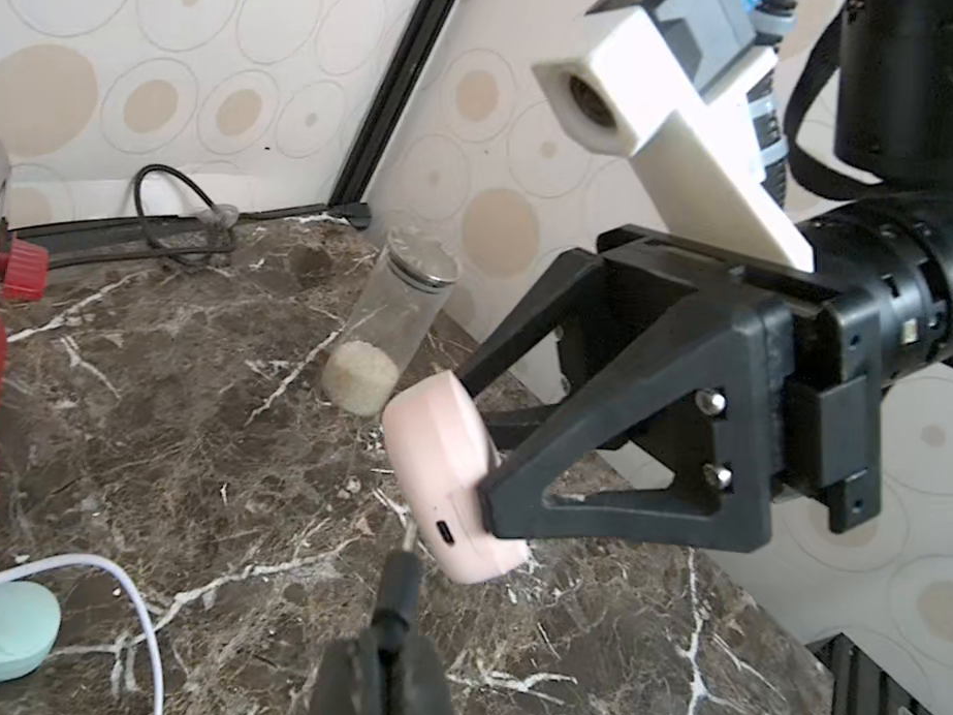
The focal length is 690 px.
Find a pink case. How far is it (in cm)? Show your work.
Position in the image: (436, 432)
Edges: (404, 498), (492, 465)
Apparent size = √((492 - 404)² + (498 - 465)²) = 94 px
Real size ≈ 2.6 cm
Depth = focal length × real size / apparent size = 690 × 2.6 / 94 = 19.1 cm
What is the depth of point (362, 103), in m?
0.912
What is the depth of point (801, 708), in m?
0.595
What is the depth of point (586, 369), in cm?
24.0
